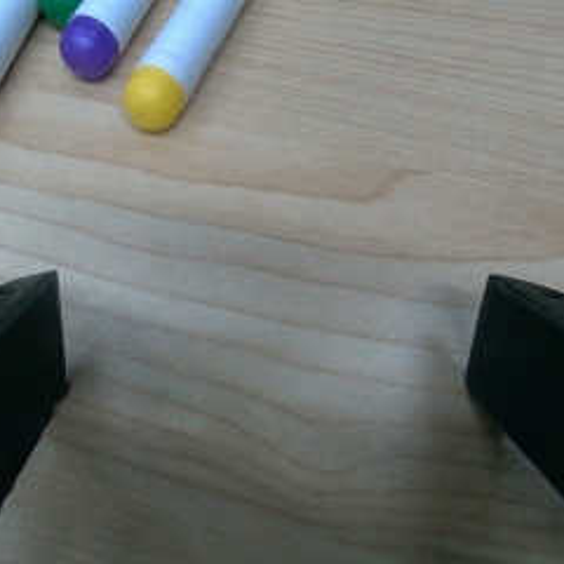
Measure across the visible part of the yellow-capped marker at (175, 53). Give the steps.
True span ~ 1.4 cm
Opposite edges: (156, 42), (204, 71)
Span in pixels = sqrt((204 - 156)**2 + (71 - 42)**2) = 56 px
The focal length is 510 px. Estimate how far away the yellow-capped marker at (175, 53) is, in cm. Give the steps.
Depth = focal length * true span / span in pixels = 510 * 1.4 / 56 = 12.8 cm
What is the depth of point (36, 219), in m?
0.120
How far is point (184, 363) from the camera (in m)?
0.105
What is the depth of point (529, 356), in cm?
7.7
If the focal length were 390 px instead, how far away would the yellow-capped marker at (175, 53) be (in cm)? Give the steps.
Depth = focal length * true span / span in pixels = 390 * 1.4 / 56 = 9.8 cm
